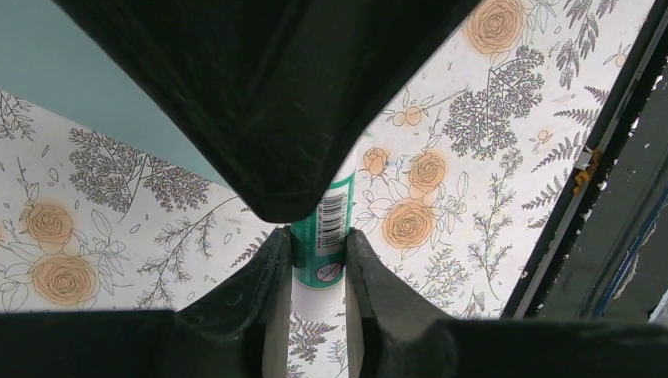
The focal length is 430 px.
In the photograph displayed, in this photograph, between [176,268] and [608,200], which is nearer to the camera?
[176,268]

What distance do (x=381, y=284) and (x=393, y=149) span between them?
20.6cm

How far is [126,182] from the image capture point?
0.866ft

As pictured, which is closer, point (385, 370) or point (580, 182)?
point (385, 370)

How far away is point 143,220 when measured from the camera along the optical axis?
27.5 centimetres

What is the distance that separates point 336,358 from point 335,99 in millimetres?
309

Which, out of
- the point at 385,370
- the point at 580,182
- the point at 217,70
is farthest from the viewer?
the point at 580,182

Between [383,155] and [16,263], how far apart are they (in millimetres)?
248

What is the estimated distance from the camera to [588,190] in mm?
341

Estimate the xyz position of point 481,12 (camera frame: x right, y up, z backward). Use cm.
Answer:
(9.3, 11.2, -27.1)

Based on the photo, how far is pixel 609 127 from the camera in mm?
325

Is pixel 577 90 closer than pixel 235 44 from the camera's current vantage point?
No

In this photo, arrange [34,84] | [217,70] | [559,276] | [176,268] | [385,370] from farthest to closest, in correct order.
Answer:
[559,276] > [176,268] > [34,84] > [217,70] > [385,370]

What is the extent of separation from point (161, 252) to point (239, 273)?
208mm

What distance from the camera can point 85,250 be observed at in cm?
27.4

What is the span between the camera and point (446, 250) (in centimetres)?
33.2

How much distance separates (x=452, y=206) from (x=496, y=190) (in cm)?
3.6

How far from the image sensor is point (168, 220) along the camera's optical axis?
27.8cm

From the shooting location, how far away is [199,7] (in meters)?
0.061

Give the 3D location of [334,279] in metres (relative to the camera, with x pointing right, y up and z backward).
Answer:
(0.000, -0.030, -0.143)

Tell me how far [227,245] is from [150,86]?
0.240 m

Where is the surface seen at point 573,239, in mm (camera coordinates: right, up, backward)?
(196, -41, -355)

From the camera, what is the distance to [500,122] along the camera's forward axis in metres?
0.302
